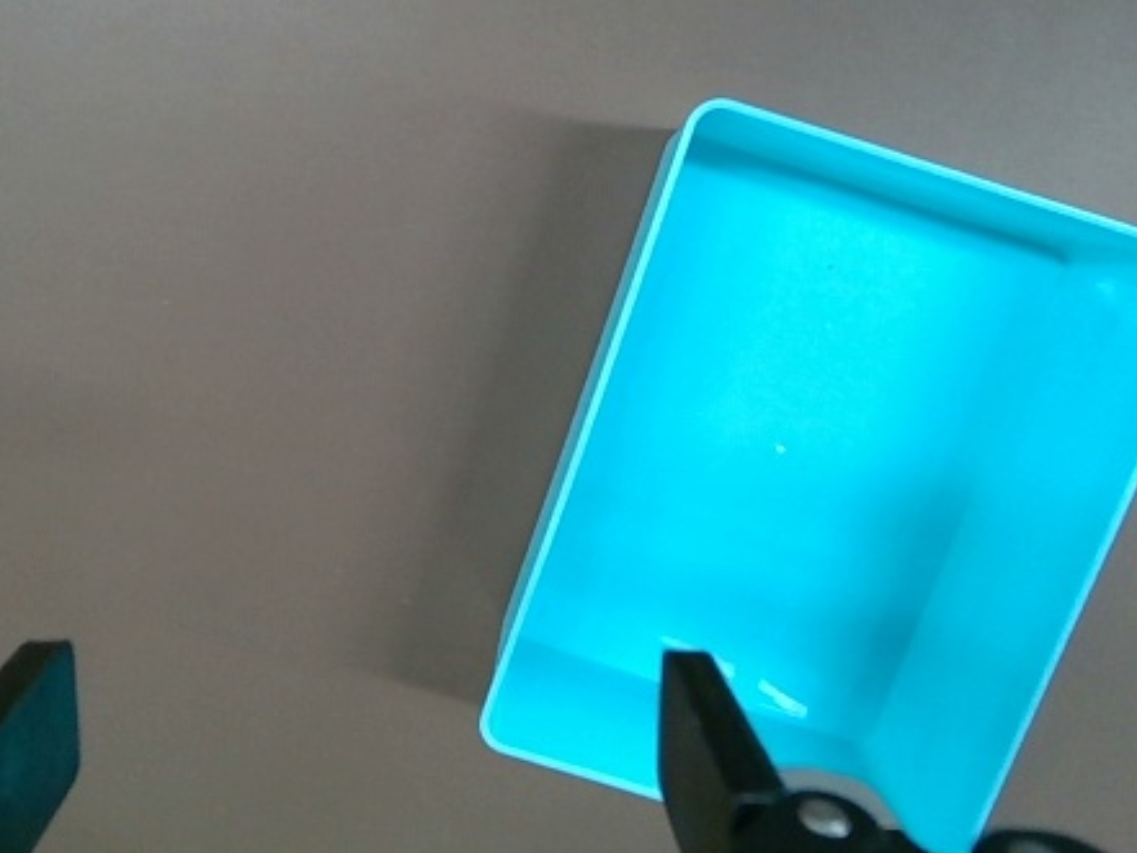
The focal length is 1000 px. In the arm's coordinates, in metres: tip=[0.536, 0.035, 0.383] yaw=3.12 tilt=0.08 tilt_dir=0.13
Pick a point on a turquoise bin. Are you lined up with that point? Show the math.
Turquoise bin: at (885, 382)
Going straight down, the gripper lands at: (468, 327)
Error right in the image ≈ 0.224 m
Error up in the image ≈ -0.029 m
Image right, in the arm's axes = (cos(yaw), sin(yaw)) = (cos(3.12), sin(3.12)) = (-1.000, 0.022)
Image up, in the arm's axes = (-sin(yaw), cos(yaw)) = (-0.022, -1.000)
Move = error right × image right + error up × image up = 0.224 × (-1.000, 0.022) + (-0.029) × (-0.022, -1.000) = (-0.223, 0.034) m
Goal = tip + move = (0.536, 0.035) + (-0.223, 0.034) = (0.313, 0.069) m
Distance to move = √((-0.223)² + 0.034²) = 0.226 m
Lined up (within 0.02 m)? 0.226 ≥ 0.02, so no
